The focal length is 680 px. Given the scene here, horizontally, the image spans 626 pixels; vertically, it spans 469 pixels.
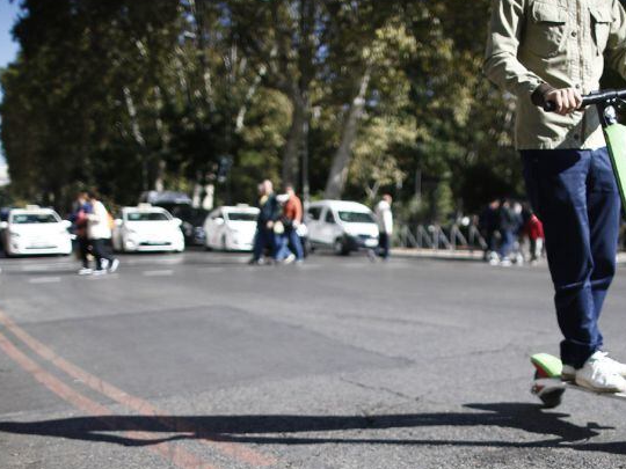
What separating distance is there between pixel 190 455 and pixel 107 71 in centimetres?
2898

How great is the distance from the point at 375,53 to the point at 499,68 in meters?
20.9

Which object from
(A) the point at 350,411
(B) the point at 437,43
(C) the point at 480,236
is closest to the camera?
(A) the point at 350,411

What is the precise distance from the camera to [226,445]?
9.19ft

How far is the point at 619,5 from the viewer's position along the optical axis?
2893 millimetres

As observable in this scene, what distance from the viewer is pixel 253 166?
44139 mm

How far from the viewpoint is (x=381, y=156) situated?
3810 centimetres

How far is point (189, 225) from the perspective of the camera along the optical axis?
29.2 m

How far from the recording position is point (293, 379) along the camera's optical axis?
12.9 feet

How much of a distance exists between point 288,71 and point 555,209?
76.7ft

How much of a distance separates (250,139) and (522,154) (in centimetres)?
3346

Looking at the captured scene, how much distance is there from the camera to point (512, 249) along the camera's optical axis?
18.5 meters

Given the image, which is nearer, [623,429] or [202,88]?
[623,429]

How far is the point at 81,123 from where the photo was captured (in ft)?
126

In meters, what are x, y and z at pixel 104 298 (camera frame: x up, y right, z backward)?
(-0.79, -2.53, -8.93)

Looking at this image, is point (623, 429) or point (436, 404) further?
point (436, 404)

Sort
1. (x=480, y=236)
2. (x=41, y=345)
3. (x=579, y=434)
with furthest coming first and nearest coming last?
1. (x=480, y=236)
2. (x=41, y=345)
3. (x=579, y=434)

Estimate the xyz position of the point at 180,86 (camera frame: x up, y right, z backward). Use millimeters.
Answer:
(7389, -6450, -35371)

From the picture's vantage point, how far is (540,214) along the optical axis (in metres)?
2.71

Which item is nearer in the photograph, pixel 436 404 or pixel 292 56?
pixel 436 404

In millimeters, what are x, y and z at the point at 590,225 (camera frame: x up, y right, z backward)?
(39, 1136, -2675)

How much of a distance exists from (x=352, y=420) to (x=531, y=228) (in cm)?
1577

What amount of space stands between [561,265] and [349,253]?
776 inches
